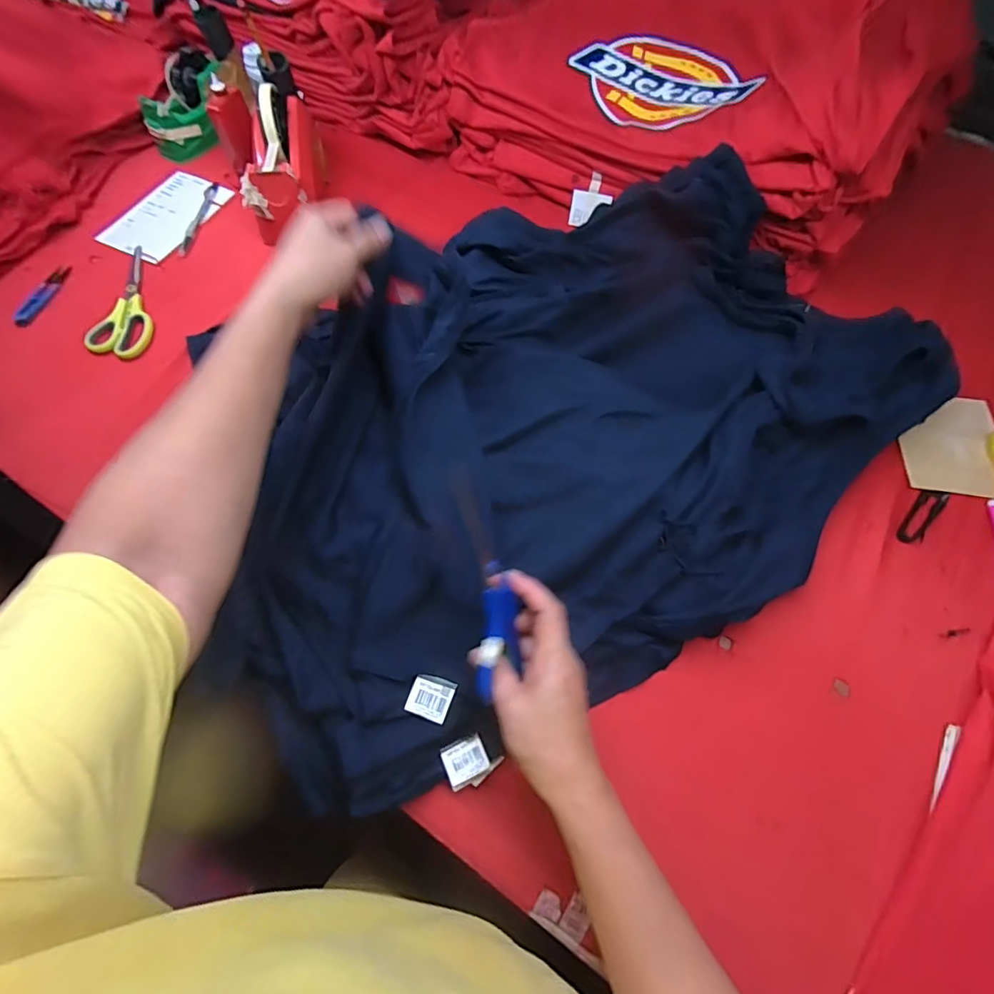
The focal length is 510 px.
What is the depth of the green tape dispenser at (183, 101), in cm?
74.0
